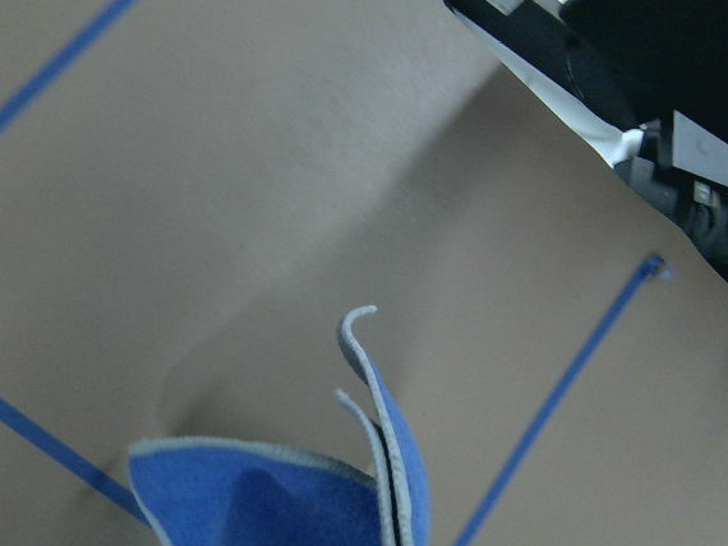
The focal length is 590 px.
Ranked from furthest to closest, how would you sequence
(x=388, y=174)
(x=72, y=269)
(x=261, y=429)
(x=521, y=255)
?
(x=521, y=255) → (x=388, y=174) → (x=261, y=429) → (x=72, y=269)

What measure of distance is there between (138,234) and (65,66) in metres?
0.109

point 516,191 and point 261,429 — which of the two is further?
point 516,191

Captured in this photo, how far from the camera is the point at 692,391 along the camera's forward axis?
0.488 metres

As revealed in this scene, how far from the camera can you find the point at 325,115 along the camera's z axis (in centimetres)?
40.1

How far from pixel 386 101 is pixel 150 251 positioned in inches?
7.51

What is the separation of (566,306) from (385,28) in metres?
0.245

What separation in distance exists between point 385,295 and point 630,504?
26.1cm

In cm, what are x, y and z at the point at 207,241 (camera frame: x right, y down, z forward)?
(-10.0, -2.0, 37.4)

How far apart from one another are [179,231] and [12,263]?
0.097 metres

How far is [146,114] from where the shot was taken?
1.198 feet

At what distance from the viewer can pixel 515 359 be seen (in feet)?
1.440

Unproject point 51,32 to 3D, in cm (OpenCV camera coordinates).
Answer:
(-18.8, -14.5, 35.0)

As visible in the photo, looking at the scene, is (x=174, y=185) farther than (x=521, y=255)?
No

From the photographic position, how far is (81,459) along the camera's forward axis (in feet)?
1.134

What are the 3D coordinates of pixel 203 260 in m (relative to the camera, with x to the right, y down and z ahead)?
(-0.102, -0.008, 0.373)

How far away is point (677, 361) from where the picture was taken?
48.4 centimetres

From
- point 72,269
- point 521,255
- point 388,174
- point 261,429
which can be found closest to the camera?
point 72,269

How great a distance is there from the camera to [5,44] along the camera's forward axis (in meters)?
0.342

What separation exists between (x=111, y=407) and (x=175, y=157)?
159 mm

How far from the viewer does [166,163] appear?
1.207 ft

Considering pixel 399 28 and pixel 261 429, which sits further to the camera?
pixel 399 28

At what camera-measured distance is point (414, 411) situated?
0.412 metres
